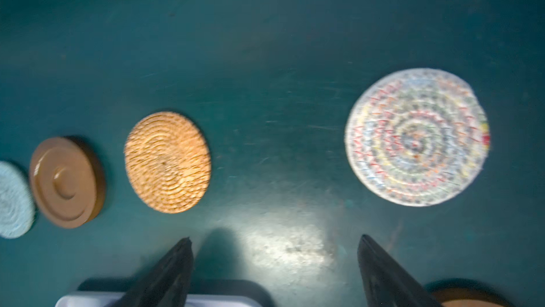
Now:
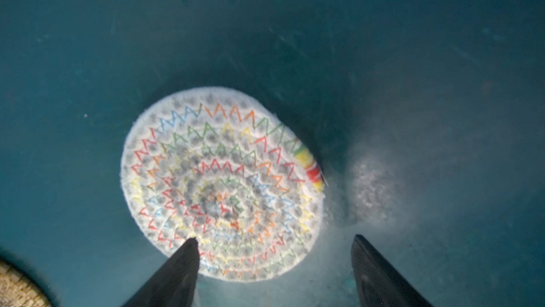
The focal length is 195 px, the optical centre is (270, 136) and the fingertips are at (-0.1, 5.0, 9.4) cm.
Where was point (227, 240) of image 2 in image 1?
[403, 167]
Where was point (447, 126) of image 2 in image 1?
out of view
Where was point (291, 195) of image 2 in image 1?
[465, 148]
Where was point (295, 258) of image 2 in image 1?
[449, 194]
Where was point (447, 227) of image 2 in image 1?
out of view
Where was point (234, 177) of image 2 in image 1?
[433, 126]
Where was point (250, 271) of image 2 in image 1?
[408, 195]
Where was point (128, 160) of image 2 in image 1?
[372, 94]
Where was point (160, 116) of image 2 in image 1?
[410, 76]
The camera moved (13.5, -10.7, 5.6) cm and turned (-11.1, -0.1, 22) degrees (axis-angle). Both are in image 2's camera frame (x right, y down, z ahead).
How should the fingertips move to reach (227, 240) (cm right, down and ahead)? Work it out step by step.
Same point in image 1: (403, 167)
Lens distortion: small
Without the rotation = (403, 167) rotated by (11.1, 0.1, -22) degrees = (400, 77)
Disparity in x = 400 - 227 = 173 px
Pixels from centre = 400 - 270 = 130 px
Depth = (focal length * move right - pixels from centre * move ahead) / disparity = (195 * 13.5 - 130 * 5.6) / 173 = (2632.5 - 728) / 173 = 1904.5 / 173 = 11.0 cm
Right of the camera ~ -2.4 cm
Down from the camera ~ 5.5 cm
Offset = (right, down, depth) - fingertips = (-2.4, 5.5, 11.0) - (-0.1, 5.0, 9.4) = (-2.3, 0.5, 1.6) cm
Would closing now pinch that exact spot? maybe
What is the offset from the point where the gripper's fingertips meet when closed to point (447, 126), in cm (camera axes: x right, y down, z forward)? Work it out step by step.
Same point in image 1: out of view, so can't triangulate
Depth ~ 8.1 cm
Right of the camera = (x - centre x) * depth / focal length = (447 - 270) * 8.1 / 195 = 7.4 cm
Down from the camera = (y - centre y) * depth / focal length = (126 - 136) * 8.1 / 195 = -0.4 cm
Offset = (right, down, depth) - fingertips = (7.4, -0.4, 8.1) - (-0.1, 5.0, 9.4) = (7.5, -5.4, -1.3) cm
Would closing now pinch that exact spot? no
